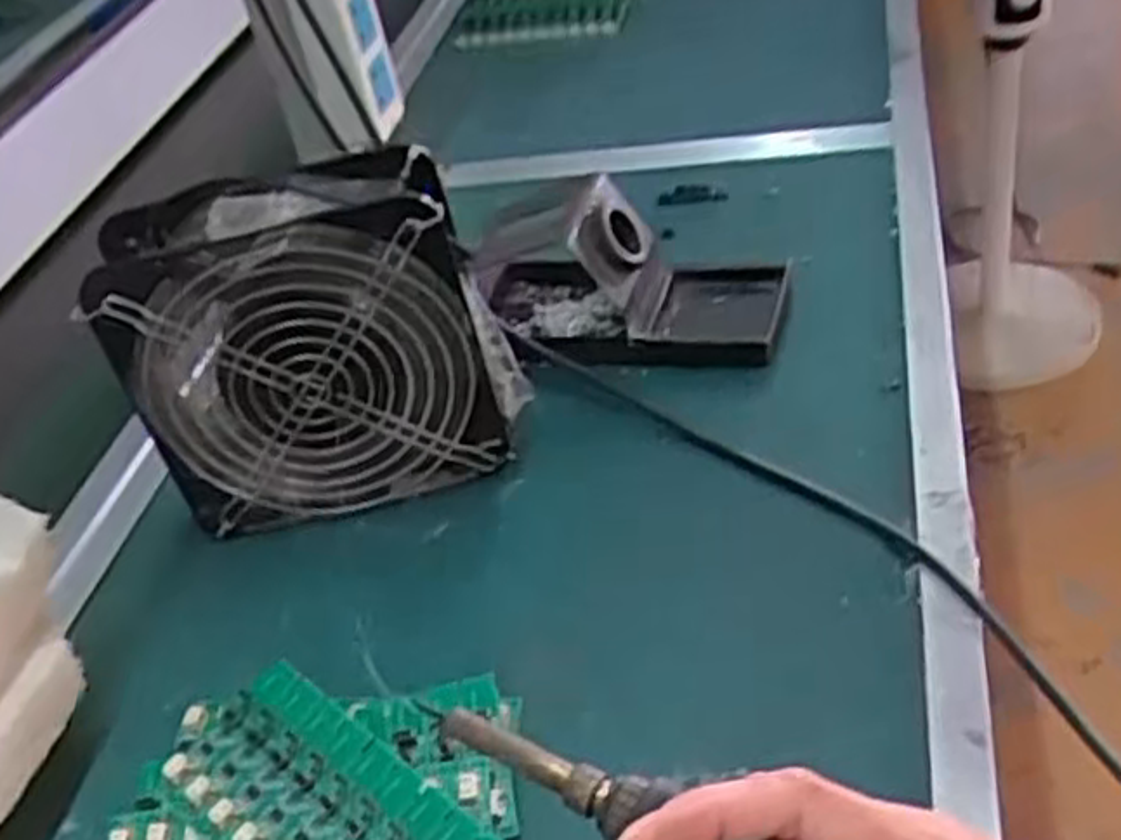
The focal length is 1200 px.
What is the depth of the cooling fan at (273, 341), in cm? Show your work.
Opposite edges: (76, 315), (446, 193)
Real span ≈ 17.4 cm
Span in the image = √((446 - 76)² + (315 - 193)²) = 390 px
Distance = focal length · real span / span in the image = 1200 · 17.4 / 390 = 53.5 cm
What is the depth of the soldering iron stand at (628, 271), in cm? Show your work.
Opposite edges: (497, 219), (773, 356)
Real span ≈ 15.7 cm
Span in the image = √((773 - 497)² + (356 - 219)²) = 308 px
Distance = focal length · real span / span in the image = 1200 · 15.7 / 308 = 61.2 cm
